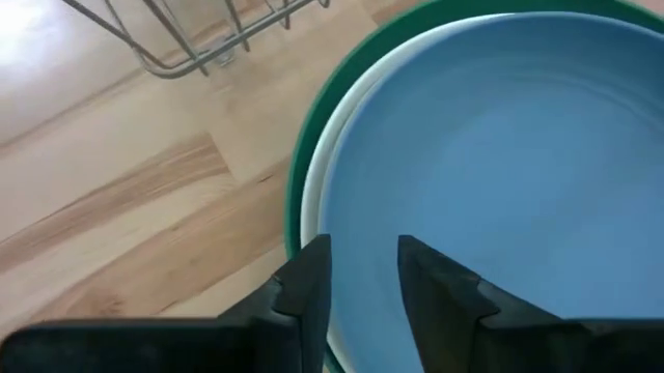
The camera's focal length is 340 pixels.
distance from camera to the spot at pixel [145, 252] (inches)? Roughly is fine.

8 in

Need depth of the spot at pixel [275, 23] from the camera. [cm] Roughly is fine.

22 cm

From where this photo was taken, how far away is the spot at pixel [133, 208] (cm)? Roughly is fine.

20 cm

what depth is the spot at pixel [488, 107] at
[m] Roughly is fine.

0.17 m

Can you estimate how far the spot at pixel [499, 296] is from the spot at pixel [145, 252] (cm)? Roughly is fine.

19 cm

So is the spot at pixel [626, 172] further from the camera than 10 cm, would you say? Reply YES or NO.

YES

